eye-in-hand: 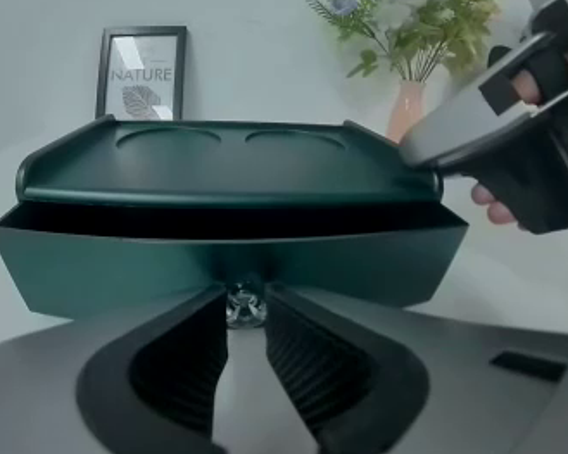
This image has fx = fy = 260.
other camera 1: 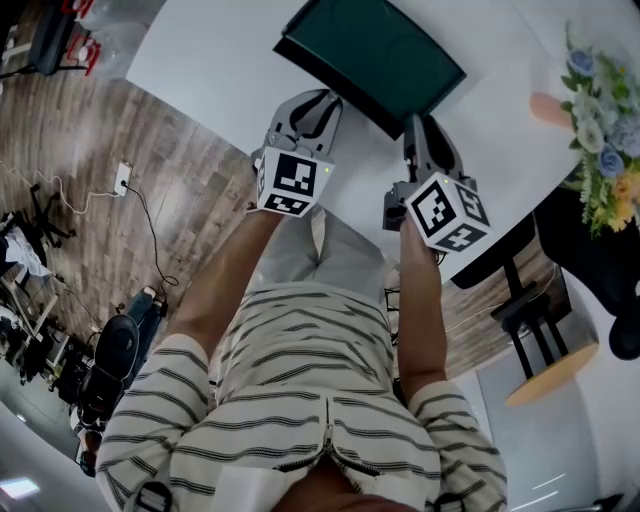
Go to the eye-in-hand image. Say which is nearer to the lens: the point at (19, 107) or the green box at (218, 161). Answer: the green box at (218, 161)
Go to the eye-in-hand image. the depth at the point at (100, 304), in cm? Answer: roughly 11.8 cm
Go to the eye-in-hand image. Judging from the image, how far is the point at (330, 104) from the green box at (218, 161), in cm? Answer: roughly 39.5 cm
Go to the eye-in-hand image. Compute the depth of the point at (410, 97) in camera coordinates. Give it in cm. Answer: roughly 37.7 cm
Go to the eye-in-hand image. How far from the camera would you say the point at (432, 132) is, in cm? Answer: roughly 13.0 cm
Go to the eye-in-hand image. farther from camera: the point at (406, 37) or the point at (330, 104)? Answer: the point at (330, 104)
